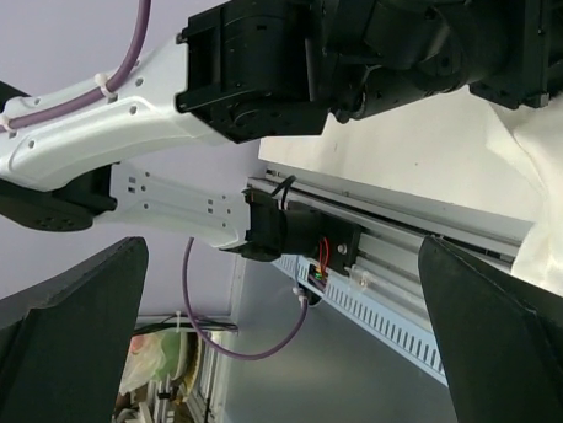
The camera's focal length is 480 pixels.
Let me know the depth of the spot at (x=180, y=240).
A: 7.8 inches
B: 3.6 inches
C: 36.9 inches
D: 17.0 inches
C
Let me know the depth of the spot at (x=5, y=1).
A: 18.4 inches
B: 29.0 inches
B
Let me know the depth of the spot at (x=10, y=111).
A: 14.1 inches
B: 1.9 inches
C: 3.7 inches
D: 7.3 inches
A
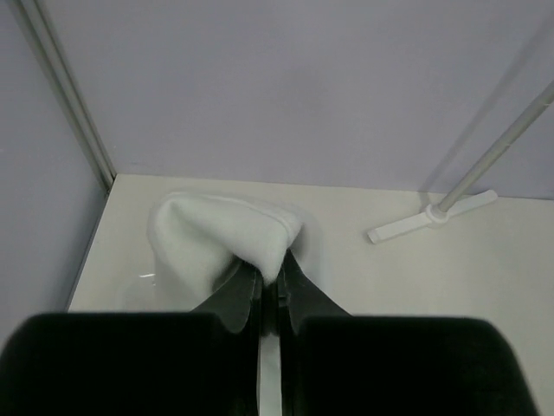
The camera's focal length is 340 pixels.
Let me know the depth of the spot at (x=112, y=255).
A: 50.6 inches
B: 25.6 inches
B
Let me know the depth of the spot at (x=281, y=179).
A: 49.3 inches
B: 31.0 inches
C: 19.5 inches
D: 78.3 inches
B
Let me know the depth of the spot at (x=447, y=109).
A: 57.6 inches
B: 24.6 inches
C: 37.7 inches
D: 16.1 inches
B
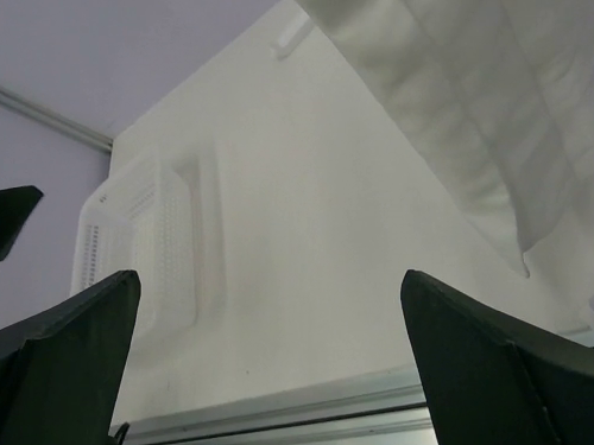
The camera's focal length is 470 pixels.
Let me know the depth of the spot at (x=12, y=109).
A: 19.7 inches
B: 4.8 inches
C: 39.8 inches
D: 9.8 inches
C
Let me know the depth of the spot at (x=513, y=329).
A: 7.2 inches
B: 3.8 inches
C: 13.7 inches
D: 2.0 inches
B
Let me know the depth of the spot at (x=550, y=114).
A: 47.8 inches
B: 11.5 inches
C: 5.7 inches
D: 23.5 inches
B
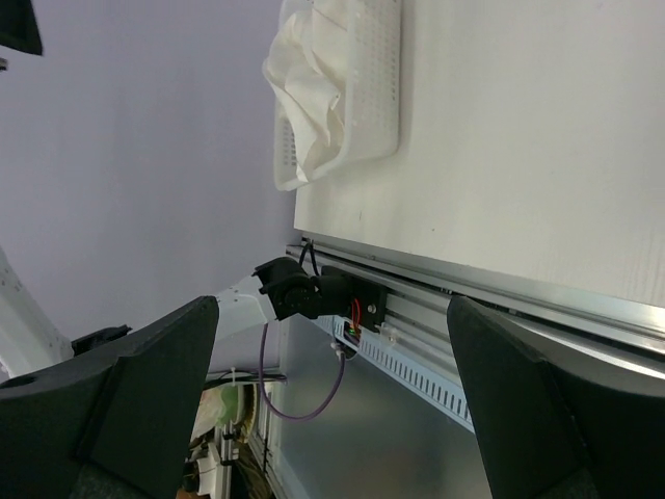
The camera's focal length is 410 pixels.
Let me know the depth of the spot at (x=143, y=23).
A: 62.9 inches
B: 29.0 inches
B
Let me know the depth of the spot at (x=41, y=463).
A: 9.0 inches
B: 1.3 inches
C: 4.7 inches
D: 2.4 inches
D
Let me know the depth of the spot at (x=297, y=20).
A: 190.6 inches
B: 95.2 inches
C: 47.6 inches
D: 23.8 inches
D
